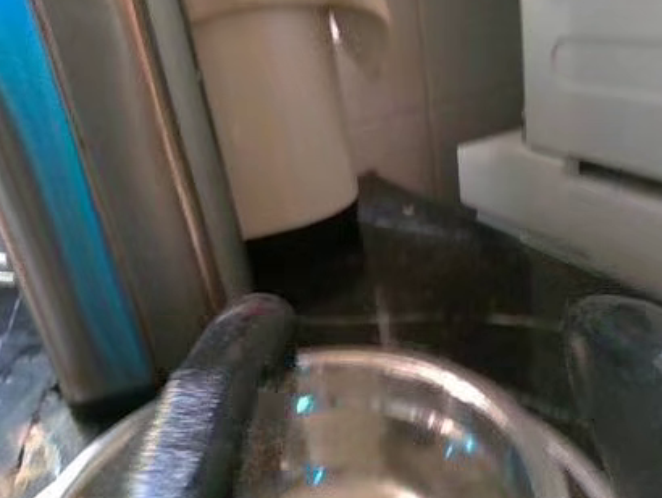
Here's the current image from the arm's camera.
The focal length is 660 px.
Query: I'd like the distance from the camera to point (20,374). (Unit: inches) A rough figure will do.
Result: approximately 15 in
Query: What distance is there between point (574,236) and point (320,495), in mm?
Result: approximately 316 mm
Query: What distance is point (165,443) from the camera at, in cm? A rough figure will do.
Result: approximately 6 cm
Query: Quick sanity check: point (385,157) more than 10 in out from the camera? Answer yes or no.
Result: yes
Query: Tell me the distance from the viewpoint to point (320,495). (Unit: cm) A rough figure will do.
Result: approximately 20 cm
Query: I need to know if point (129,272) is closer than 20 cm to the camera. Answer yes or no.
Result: no
